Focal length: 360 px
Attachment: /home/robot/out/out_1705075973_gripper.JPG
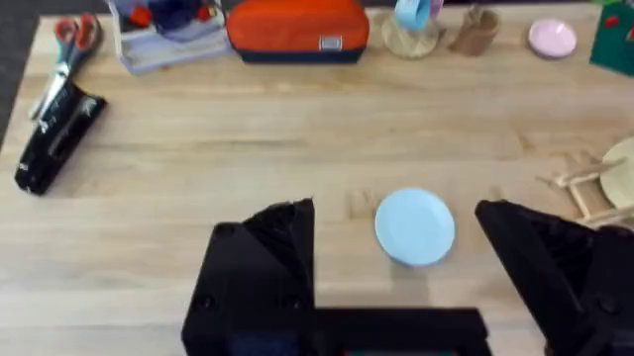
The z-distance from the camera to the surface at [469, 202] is 54.3 centimetres.
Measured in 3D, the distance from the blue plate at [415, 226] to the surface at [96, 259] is 46.4 centimetres.
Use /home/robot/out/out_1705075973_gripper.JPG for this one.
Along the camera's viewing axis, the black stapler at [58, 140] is 55.7 centimetres out.
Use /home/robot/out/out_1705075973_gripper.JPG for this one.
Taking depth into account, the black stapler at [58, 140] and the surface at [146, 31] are 22.8 centimetres apart.
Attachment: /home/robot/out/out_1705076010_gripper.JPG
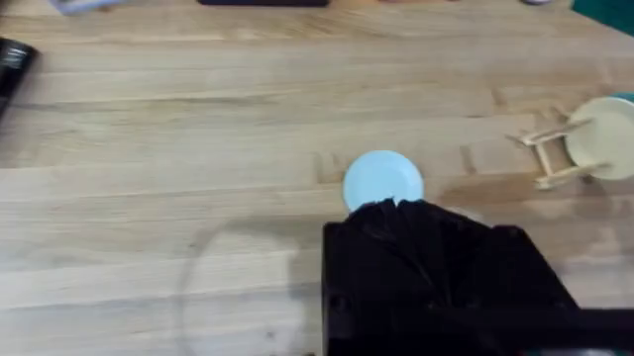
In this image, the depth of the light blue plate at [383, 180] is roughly 52.3 centimetres.
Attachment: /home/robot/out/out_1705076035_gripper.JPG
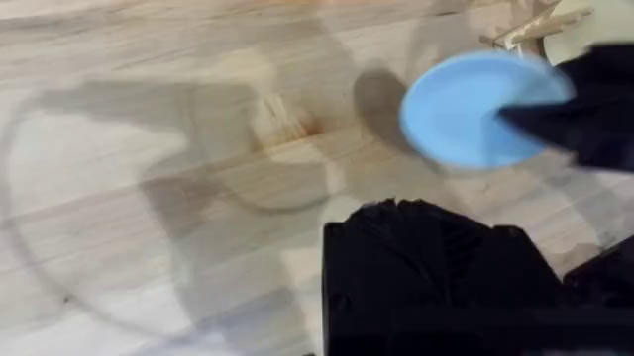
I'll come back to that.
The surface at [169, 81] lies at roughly 30.1 centimetres from the camera.
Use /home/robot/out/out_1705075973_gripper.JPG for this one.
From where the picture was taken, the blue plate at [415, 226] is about 52.7 centimetres away.
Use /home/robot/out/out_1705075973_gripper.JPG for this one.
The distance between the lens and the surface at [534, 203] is 54.2 centimetres.
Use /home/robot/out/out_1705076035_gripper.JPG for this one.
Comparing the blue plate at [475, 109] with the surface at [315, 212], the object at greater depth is the surface at [315, 212].
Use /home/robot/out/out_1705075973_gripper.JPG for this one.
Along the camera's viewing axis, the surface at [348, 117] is 59.5 centimetres out.
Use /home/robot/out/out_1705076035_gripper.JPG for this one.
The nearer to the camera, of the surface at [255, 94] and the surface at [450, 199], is the surface at [255, 94].
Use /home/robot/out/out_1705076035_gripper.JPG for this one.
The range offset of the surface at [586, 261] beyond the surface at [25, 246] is 25.9 centimetres.
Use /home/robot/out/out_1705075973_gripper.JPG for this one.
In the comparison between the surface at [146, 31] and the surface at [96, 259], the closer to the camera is the surface at [96, 259].
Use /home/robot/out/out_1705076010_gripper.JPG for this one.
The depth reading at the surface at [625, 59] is 58.9 centimetres.
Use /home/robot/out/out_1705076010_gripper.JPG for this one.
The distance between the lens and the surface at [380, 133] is 54.0 centimetres.
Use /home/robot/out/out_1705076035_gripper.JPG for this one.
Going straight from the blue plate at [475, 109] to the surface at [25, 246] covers 36.2 centimetres.
